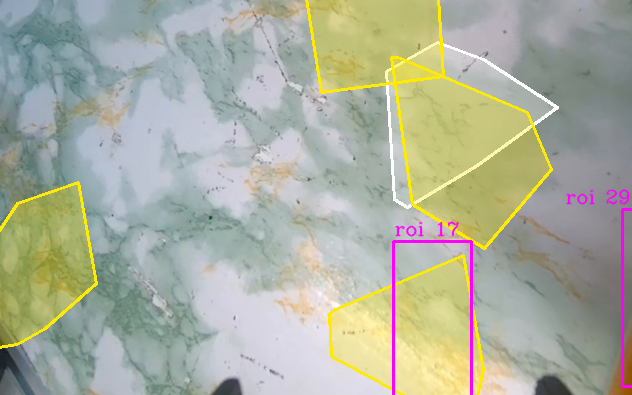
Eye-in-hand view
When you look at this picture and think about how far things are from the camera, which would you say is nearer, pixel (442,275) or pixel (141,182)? Pixel (442,275) is the nearer one.
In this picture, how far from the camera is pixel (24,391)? It's 0.353m away.
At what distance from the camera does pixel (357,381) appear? It's about 0.200m away.
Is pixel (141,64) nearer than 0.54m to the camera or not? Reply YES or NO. YES
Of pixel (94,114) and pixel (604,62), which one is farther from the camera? Pixel (94,114) is further away.
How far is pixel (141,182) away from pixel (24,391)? I'd say 0.169m.
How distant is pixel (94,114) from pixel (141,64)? Looks like 0.052m.
